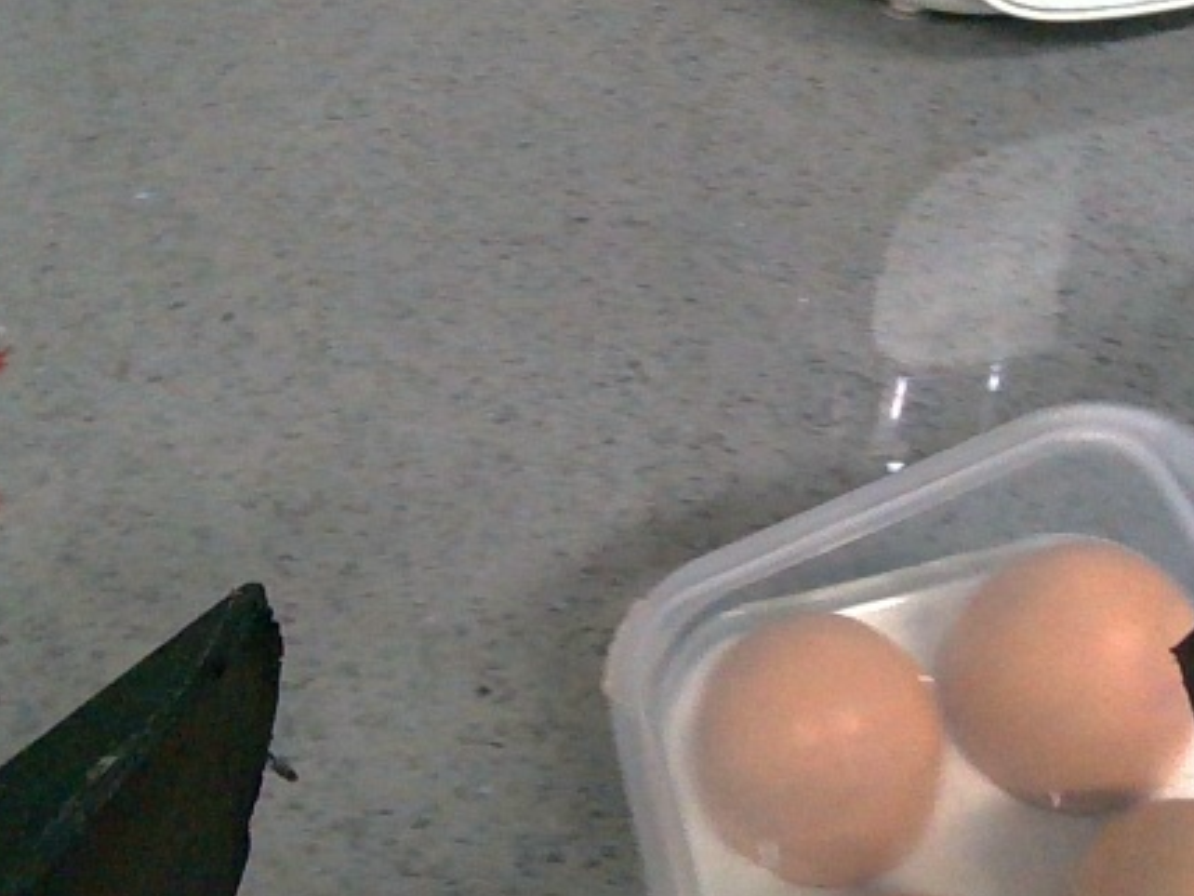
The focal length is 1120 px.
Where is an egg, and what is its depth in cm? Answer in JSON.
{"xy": [815, 755], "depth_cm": 16.6}
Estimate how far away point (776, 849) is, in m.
0.167
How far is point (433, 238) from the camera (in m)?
0.318
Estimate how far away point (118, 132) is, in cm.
35.7
